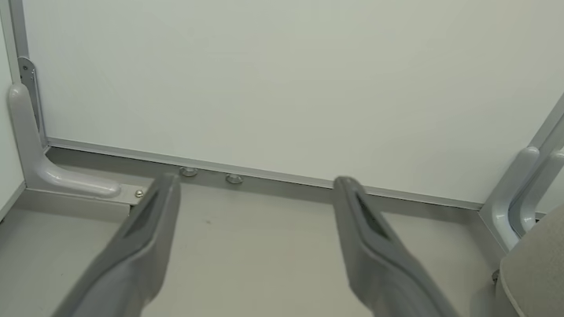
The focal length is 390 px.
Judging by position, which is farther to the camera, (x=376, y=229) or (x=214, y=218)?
(x=214, y=218)

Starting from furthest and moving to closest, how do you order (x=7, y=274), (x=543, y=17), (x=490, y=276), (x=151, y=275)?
(x=490, y=276), (x=543, y=17), (x=7, y=274), (x=151, y=275)

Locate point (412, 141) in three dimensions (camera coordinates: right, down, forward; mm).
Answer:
(265, -32, 813)

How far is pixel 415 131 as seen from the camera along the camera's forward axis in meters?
0.80

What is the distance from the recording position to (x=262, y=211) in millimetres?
863

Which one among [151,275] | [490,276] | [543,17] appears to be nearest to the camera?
[151,275]

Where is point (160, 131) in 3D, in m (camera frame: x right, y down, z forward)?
(-0.244, -0.055, 0.763)

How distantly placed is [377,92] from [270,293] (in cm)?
42.5

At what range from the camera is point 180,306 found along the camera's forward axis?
0.61 metres

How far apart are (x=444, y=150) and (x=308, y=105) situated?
1.009 ft

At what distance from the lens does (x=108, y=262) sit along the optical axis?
7.9 cm

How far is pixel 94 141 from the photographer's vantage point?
2.512 feet

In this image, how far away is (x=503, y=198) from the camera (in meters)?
0.89

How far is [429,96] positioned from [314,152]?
0.24 metres

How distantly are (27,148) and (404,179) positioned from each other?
747 millimetres

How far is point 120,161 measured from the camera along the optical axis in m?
0.84

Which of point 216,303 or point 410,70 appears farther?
point 410,70

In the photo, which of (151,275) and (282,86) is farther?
(282,86)

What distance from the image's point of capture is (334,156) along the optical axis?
82.0cm

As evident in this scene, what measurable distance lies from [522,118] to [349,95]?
0.35 m

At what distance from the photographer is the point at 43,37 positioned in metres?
0.65

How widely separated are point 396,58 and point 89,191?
0.60 meters

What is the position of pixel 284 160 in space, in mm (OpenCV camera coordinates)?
(5, 5, 819)
